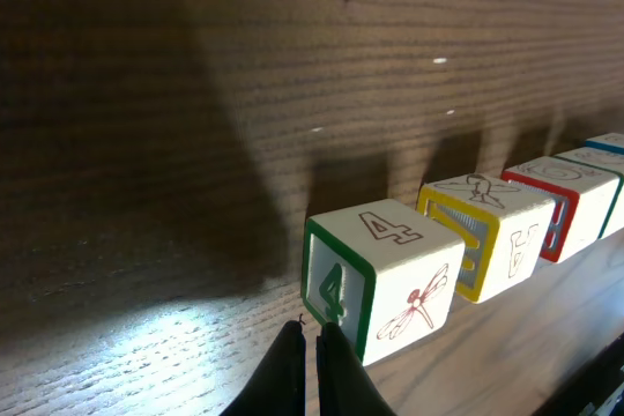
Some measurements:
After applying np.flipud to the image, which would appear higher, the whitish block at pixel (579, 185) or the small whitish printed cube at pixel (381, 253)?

the small whitish printed cube

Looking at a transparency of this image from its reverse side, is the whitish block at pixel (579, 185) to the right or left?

left

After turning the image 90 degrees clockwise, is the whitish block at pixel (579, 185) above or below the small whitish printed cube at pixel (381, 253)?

below

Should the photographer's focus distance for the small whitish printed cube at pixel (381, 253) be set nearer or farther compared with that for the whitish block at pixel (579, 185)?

nearer

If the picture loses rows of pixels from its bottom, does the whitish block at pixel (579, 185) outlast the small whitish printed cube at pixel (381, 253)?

yes

